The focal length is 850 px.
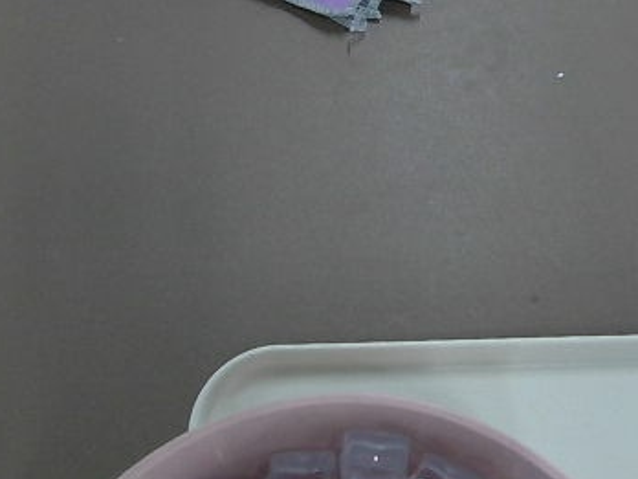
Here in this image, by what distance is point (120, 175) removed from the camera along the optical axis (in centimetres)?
40.9

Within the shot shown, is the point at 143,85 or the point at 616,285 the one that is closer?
the point at 616,285

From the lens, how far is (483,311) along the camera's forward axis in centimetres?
37.7

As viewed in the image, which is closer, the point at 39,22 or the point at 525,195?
the point at 525,195

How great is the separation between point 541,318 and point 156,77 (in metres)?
0.22

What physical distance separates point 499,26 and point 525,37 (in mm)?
15

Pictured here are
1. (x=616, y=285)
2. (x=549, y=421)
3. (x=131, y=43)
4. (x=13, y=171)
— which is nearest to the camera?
(x=549, y=421)

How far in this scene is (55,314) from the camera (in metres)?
0.38

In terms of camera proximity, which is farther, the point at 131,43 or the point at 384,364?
the point at 131,43

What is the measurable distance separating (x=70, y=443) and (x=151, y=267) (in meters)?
0.08

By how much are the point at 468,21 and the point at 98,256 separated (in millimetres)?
220

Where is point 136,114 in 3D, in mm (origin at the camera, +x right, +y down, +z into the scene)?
(-89, -61, 421)

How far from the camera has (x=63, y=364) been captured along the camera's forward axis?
1.229 ft

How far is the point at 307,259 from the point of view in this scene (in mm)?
389

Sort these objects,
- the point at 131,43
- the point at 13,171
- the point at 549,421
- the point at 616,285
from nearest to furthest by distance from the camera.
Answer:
1. the point at 549,421
2. the point at 616,285
3. the point at 13,171
4. the point at 131,43

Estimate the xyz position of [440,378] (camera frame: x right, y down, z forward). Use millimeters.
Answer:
(52, 60, 364)

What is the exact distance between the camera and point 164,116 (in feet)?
1.38

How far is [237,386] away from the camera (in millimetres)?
363

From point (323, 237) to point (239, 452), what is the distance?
0.14 metres

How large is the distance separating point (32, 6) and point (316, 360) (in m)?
0.24

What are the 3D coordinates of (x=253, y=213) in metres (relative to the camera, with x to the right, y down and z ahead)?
(-0.030, -0.012, 0.399)

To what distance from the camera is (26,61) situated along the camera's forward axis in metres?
0.43

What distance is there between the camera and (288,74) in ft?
1.41
